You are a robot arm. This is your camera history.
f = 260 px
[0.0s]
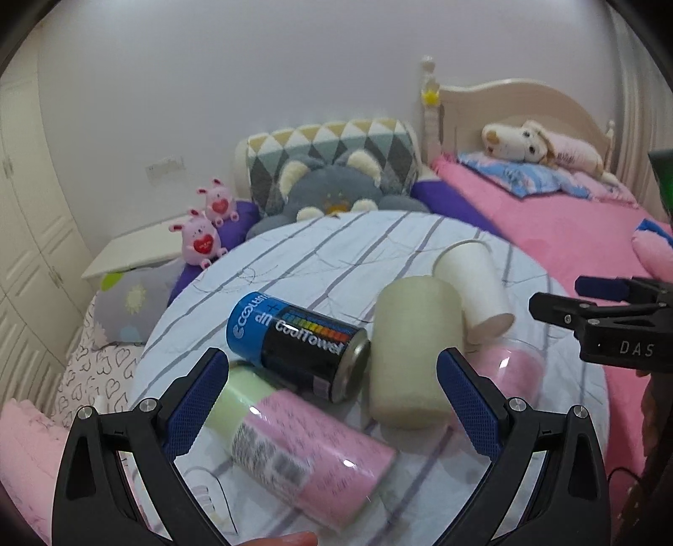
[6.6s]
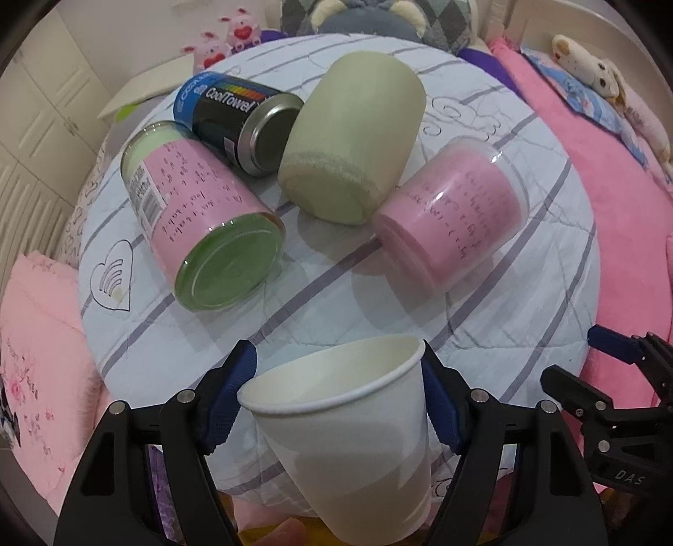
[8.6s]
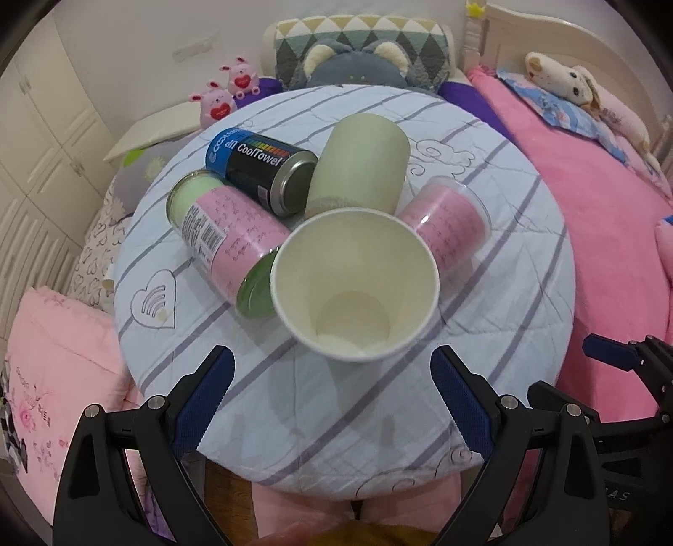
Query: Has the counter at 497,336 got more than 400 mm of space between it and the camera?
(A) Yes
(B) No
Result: B
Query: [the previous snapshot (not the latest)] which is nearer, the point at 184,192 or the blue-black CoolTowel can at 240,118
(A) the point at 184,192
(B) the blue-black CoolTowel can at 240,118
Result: A
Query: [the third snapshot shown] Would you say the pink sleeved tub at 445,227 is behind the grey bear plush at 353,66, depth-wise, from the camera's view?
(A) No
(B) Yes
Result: A
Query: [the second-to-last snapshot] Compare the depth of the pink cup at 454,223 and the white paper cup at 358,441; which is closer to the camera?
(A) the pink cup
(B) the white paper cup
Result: B
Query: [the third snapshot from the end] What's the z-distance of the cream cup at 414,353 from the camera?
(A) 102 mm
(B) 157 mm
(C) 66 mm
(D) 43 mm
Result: B
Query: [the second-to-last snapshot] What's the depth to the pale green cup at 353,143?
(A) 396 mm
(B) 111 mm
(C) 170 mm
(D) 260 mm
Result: B
